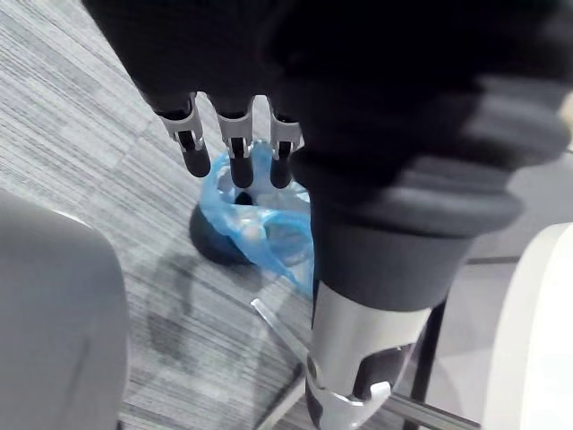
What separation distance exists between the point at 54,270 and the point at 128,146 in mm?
430

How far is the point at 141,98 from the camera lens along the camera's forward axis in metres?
0.58

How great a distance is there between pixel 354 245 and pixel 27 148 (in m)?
0.65

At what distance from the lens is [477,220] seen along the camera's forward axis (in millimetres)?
59

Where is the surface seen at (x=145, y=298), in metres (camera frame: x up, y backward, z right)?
(-0.151, -0.543, -0.299)

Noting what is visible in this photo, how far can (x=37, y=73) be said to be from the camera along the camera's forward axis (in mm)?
492

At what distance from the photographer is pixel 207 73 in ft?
0.23

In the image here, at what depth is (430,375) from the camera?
0.86m

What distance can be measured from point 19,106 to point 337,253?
68.1 cm

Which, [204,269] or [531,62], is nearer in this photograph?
[531,62]

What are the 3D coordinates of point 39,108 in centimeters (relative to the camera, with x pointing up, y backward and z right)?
(21.2, -48.9, -46.7)

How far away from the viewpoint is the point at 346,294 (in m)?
0.08

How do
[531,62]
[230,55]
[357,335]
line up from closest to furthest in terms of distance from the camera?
1. [531,62]
2. [230,55]
3. [357,335]

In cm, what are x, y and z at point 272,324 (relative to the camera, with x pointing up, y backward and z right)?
(-25.5, -68.1, -5.3)

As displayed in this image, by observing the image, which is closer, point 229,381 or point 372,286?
point 372,286

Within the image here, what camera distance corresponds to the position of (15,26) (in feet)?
1.57

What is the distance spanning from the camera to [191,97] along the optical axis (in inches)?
4.22

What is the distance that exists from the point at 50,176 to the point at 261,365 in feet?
1.94

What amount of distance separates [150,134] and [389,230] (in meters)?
0.64

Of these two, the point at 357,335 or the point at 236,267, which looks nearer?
the point at 357,335

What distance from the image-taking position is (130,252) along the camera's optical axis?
53.9 centimetres

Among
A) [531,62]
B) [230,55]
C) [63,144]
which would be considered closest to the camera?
[531,62]

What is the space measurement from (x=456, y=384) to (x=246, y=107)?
101.3 centimetres
